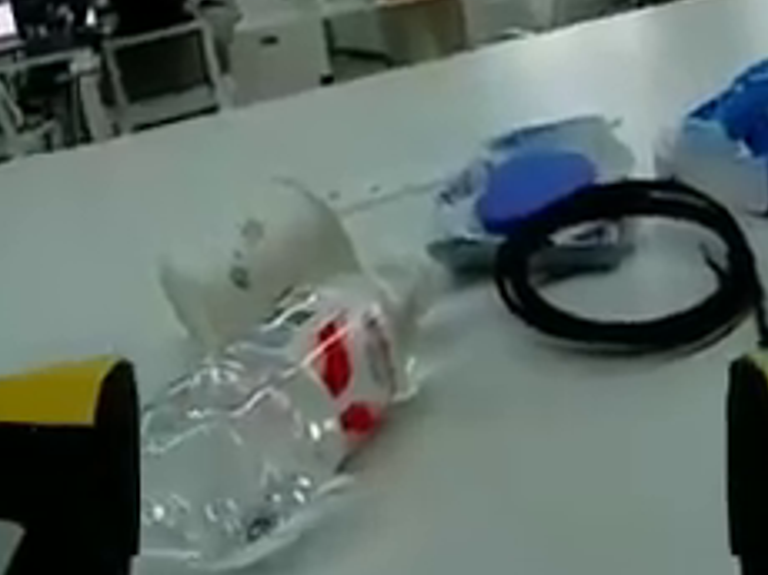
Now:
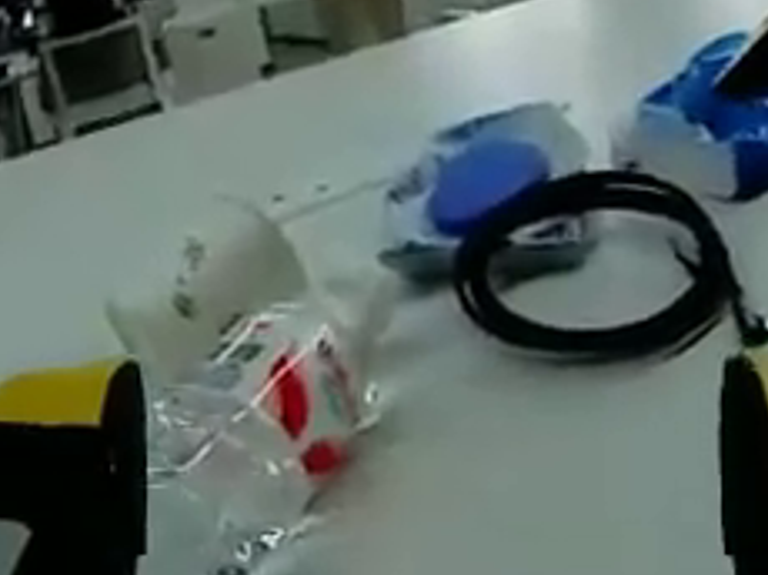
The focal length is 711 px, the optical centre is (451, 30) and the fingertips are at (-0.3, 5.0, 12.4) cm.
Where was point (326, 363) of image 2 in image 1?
[370, 333]
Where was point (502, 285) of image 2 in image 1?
[541, 281]
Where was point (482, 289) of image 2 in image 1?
[522, 283]
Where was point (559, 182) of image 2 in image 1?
[604, 187]
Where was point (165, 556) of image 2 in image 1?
[205, 495]
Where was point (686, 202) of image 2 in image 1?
[720, 213]
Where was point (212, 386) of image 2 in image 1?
[264, 344]
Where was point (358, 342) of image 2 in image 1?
[401, 321]
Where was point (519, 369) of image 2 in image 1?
[552, 356]
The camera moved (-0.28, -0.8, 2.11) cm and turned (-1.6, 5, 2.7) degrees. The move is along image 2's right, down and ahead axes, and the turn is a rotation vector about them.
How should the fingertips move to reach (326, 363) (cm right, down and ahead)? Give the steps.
Same point in image 1: (370, 333)
Lens distortion: too large to triangulate
Estimated depth: about 22.9 cm
Right of the camera: about -4.4 cm
Down from the camera: about 11.8 cm
From the fingertips = (right, down, depth) - fingertips = (-4.4, 11.8, 22.9) - (-0.3, 5.0, 12.4) = (-4.1, 6.8, 10.5) cm
If I closed now, would that point be between the fingertips? no
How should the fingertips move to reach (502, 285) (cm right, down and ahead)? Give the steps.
Same point in image 1: (541, 281)
Lens distortion: small
With the camera's turn undone = (541, 281) rotated by (1.6, -5, -2.7) degrees = (489, 254)
Disparity in y = 254 - 285 = -31 px
Pixels from centre = 254 - 30 = 224 px
Depth = (focal length * move down - pixels from centre * move ahead) / disparity = (711 * (-0.8) - 224 * 2.11) / (-31) = (-568.8 - 472.64) / (-31) = -1041.44 / (-31) = 33.6 cm
Right of the camera: about 2.5 cm
Down from the camera: about 12.6 cm
From the fingertips = (right, down, depth) - fingertips = (2.5, 12.6, 33.6) - (-0.3, 5.0, 12.4) = (2.8, 7.6, 21.2) cm
If I closed now, would that point be between the fingertips? no
